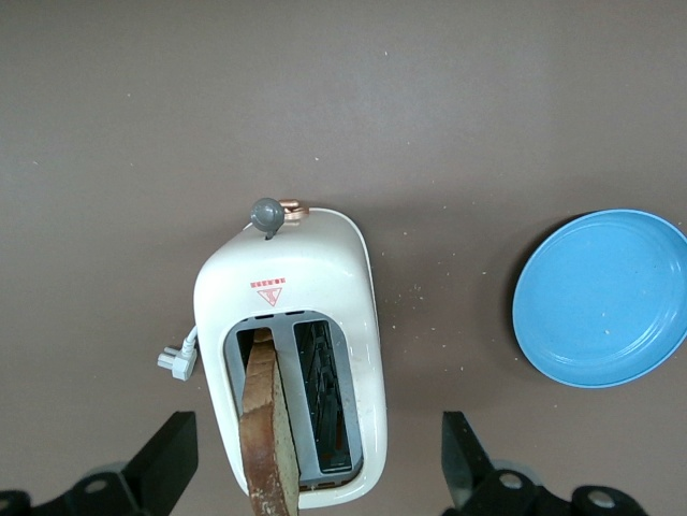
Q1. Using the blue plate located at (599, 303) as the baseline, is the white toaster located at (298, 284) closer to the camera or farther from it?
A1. closer

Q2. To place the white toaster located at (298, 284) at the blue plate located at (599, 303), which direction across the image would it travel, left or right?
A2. right

